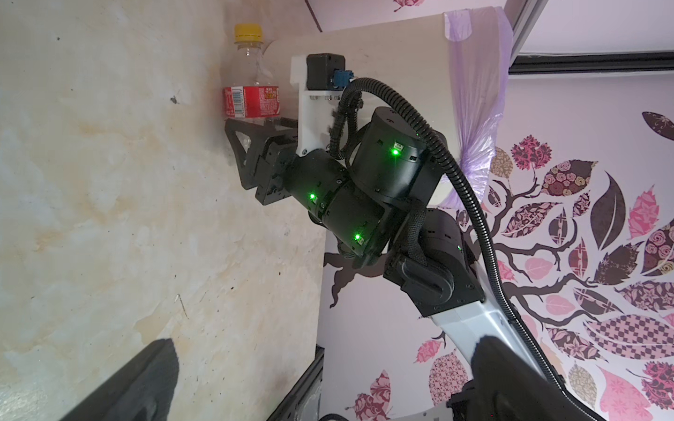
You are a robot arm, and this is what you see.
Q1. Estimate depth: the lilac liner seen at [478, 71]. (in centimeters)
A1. 31.4 cm

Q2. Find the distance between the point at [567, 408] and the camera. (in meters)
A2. 0.075 m

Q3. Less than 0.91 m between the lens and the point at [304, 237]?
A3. Yes

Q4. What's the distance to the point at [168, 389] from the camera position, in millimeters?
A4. 95 mm

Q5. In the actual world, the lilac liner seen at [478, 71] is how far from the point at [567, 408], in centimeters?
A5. 31.0 cm

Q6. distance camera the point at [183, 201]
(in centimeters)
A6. 30.5 cm

